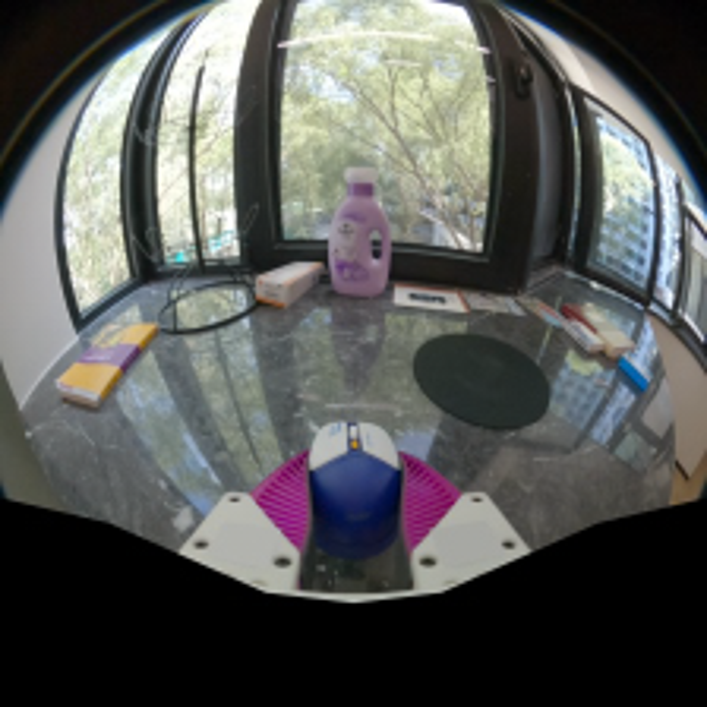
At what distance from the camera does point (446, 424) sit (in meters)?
0.294

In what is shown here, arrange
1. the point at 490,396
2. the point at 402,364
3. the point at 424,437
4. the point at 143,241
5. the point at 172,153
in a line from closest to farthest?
the point at 424,437 → the point at 490,396 → the point at 402,364 → the point at 172,153 → the point at 143,241

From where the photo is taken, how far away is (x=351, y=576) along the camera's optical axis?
15.8cm

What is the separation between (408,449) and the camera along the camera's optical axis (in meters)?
0.267

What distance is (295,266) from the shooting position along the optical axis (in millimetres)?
615

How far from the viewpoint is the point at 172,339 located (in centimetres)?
44.2

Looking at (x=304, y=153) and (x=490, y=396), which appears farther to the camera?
(x=304, y=153)

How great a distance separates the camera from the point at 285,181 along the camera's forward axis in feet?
1.949

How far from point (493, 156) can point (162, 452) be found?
2.741 feet

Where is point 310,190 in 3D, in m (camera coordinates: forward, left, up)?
(0.606, 0.109, 0.408)

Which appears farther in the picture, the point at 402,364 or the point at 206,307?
the point at 206,307

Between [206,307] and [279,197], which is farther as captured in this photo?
[279,197]

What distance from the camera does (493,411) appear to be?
0.305m

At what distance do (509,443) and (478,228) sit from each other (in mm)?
554

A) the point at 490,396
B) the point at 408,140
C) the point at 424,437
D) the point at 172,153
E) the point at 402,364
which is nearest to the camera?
the point at 424,437

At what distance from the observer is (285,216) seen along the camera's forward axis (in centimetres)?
65.3

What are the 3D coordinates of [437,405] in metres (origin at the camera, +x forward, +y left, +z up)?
(0.320, -0.100, -0.064)

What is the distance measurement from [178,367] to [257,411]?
0.180 m

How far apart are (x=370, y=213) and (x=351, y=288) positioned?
0.165 meters

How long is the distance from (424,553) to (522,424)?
0.287m

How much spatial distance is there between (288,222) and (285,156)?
18.8cm

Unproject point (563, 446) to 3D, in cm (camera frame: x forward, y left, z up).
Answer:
(24.9, -25.7, -11.5)

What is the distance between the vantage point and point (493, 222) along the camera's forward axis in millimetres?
543
